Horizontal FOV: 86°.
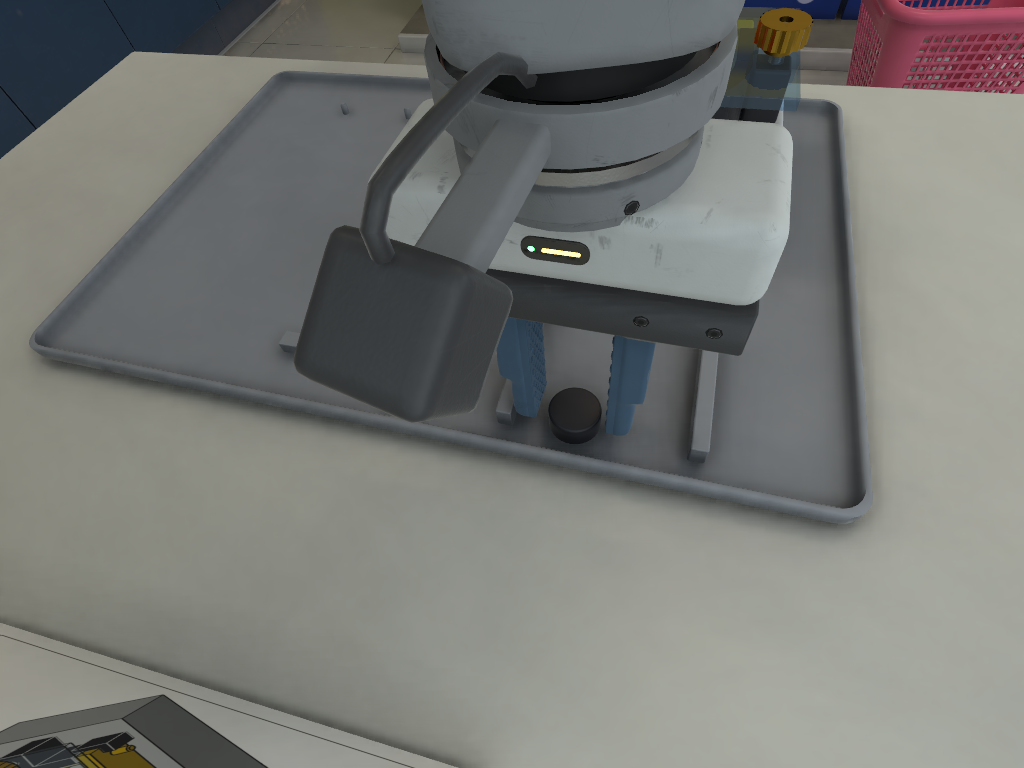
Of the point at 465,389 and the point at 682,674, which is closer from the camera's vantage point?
the point at 465,389

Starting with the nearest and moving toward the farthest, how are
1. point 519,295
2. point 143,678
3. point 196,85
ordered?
point 519,295 < point 143,678 < point 196,85

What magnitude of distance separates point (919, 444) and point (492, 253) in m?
0.25

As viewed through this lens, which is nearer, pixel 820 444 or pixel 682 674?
pixel 682 674

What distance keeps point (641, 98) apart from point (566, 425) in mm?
165

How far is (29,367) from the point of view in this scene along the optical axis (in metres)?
0.33

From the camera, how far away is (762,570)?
226 millimetres

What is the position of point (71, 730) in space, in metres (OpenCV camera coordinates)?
(-0.143, 0.113, 0.180)

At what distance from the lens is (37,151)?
0.46m

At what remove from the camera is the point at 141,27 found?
1864 millimetres

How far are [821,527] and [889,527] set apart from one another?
2.7cm

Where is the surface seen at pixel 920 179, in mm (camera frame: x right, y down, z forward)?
(256, -128, 347)

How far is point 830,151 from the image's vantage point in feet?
1.19

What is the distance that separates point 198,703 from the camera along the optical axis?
205mm

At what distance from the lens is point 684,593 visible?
0.22 metres

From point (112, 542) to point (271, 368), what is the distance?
10.9cm

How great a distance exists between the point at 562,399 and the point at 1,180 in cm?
50.0

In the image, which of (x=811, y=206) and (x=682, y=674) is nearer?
(x=682, y=674)

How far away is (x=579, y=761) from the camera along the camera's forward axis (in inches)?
7.72

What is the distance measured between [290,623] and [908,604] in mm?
247

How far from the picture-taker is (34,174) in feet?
1.46

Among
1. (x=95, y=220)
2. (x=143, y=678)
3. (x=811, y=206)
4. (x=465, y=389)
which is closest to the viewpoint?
(x=465, y=389)

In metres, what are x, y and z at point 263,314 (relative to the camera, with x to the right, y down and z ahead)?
(-0.147, -0.041, 0.328)
